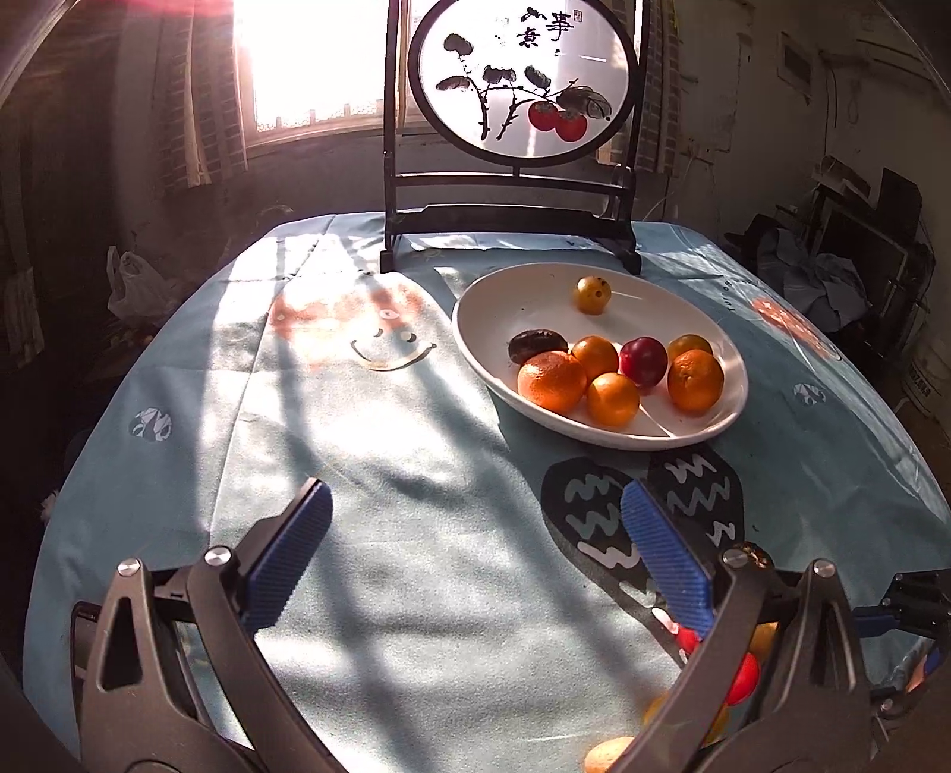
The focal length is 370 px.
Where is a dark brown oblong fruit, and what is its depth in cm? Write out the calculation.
Position in the image: (526, 345)
Endpoints: (508, 352), (562, 336)
Size in the image = sqrt((562 - 508)^2 + (352 - 336)^2) = 56 px
True size ≈ 4.0 cm
Depth = focal length * true size / size in the image = 370 * 4.0 / 56 = 26.4 cm
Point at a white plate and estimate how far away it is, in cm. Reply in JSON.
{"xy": [529, 296], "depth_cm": 36.4}
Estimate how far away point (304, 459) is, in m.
0.206
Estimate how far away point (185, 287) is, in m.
0.897
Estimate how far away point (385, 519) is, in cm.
18.5
